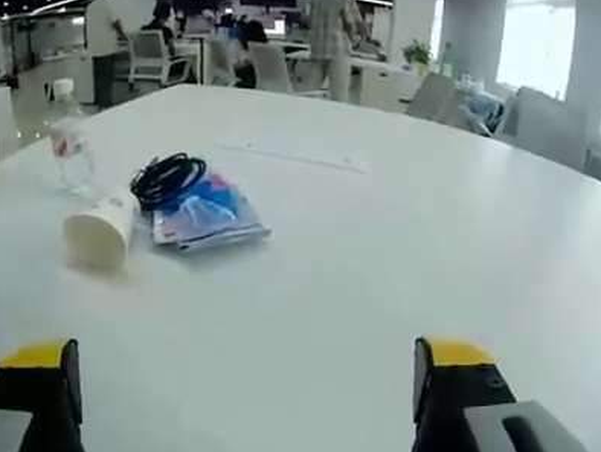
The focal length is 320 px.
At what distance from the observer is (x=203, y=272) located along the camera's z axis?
1.065 ft

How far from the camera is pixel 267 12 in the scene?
2.78 metres

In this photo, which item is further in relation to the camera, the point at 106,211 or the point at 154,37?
the point at 154,37

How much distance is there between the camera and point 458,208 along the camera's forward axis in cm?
52.7

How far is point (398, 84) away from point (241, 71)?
63.43 inches

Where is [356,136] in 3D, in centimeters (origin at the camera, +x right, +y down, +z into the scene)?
(14.3, -21.9, 77.7)

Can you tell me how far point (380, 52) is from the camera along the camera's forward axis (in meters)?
5.15

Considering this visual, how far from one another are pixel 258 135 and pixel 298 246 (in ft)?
1.31

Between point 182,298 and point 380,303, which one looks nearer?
point 182,298

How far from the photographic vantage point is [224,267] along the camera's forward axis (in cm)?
33.7

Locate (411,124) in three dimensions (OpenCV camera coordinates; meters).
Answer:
(0.370, -0.320, 0.976)

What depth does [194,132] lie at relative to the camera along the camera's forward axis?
0.68 m

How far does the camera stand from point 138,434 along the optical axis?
0.17 m

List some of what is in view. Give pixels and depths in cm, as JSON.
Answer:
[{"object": "packet", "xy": [205, 211], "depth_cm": 34.4}, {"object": "table", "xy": [391, 272], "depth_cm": 36.6}]

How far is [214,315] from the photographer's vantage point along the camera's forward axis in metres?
0.28

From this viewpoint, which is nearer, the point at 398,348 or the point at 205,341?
the point at 205,341

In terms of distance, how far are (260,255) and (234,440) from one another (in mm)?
211

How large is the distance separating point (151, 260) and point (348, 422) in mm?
257
